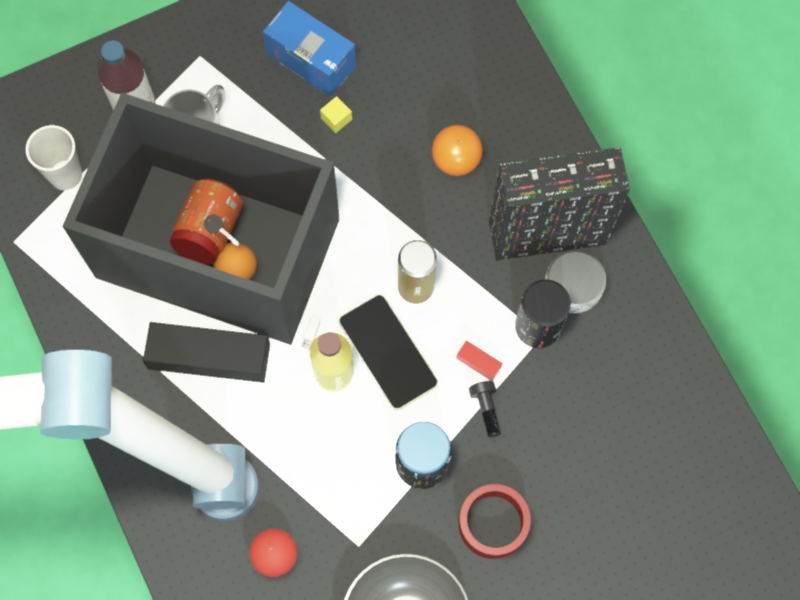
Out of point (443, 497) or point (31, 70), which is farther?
point (31, 70)

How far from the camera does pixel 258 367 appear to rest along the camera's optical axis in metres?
1.982

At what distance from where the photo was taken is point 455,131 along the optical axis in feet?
6.794

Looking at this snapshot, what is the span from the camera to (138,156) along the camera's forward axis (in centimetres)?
203.7

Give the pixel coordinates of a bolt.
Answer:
[486, 405]

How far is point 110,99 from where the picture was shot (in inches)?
81.56

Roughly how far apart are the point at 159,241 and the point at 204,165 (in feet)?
0.444

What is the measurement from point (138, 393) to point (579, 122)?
29.76 inches

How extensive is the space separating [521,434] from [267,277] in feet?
1.393

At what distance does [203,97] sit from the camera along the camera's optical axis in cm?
204.9

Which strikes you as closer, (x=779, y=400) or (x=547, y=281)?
(x=547, y=281)

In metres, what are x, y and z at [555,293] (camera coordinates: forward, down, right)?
(1.940, -0.009, 0.209)

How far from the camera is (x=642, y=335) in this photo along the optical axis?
2051mm

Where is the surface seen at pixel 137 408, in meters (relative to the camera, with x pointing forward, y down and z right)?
(1.525, 0.115, -0.277)

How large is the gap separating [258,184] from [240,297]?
21.7 centimetres

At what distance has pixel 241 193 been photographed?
2097 mm

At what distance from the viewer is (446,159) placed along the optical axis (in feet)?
6.783

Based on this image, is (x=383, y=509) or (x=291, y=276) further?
(x=383, y=509)
